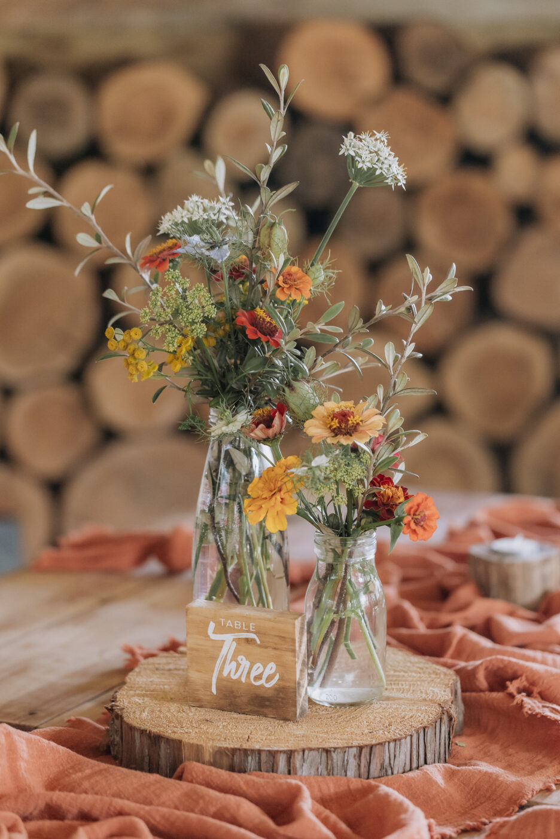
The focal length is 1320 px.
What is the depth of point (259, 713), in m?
1.112
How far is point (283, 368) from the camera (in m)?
1.122
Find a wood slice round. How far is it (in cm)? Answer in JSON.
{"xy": [288, 743], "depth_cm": 106.2}
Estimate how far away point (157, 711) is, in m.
1.126
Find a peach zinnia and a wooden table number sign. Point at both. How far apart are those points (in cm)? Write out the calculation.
Peach zinnia: at (343, 423), depth ≈ 105.8 cm
Wooden table number sign: at (246, 660), depth ≈ 110.9 cm
Gap across the image ≈ 21.5 cm
Depth gap = 110.9 − 105.8 = 5.1 cm
Distance = √(gap across the image² + depth gap²) = √(21.5² + 5.1²) = 22.1 cm
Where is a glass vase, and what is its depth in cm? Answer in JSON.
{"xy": [233, 536], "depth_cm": 117.1}
